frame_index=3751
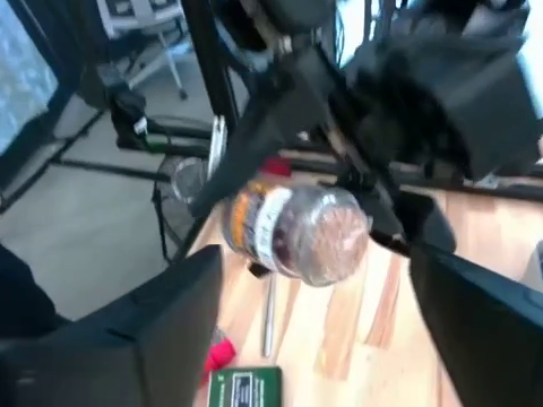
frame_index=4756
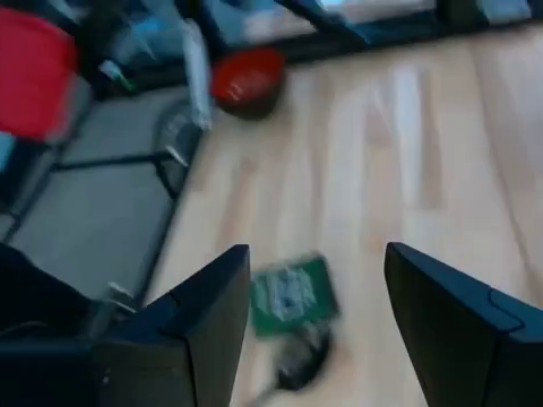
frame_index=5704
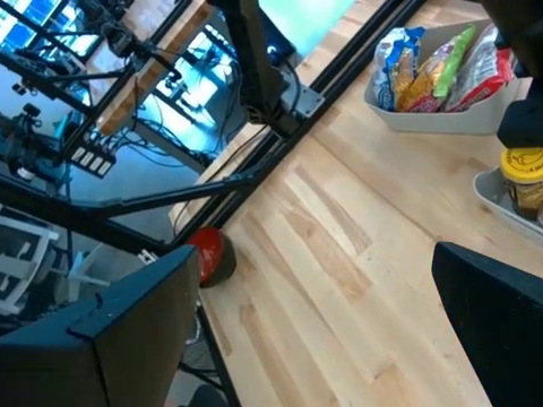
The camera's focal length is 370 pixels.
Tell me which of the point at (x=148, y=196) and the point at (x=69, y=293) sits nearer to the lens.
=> Pretty sure it's the point at (x=148, y=196).
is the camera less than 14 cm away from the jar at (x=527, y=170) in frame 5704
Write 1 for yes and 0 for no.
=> 0
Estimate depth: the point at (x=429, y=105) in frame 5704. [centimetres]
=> 49.0 cm from the camera.
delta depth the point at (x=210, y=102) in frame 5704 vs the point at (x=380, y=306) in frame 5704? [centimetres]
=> Roughly 214.2 cm farther from the camera.
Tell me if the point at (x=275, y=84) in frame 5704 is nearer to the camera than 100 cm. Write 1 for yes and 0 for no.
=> 1
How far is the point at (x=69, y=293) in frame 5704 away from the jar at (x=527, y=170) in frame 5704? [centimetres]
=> Looks like 295.9 cm.
